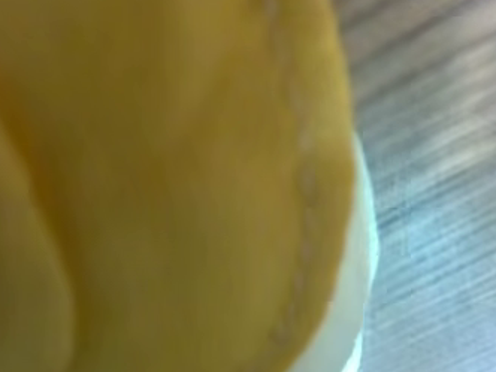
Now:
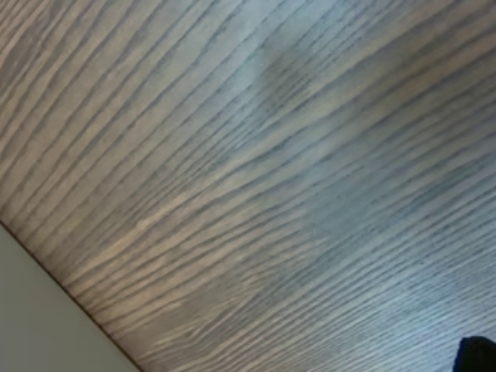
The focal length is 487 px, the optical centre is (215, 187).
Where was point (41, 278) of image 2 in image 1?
out of view
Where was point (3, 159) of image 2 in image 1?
out of view
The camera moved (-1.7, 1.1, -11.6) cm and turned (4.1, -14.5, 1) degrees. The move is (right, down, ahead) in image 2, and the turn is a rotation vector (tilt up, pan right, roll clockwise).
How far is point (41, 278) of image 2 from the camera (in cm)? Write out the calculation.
Match in image 1: out of view, so can't triangulate
Depth by eye ≈ 31.5 cm
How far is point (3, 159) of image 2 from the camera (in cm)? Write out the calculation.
Match in image 1: out of view, so can't triangulate
Depth by eye ≈ 29.3 cm
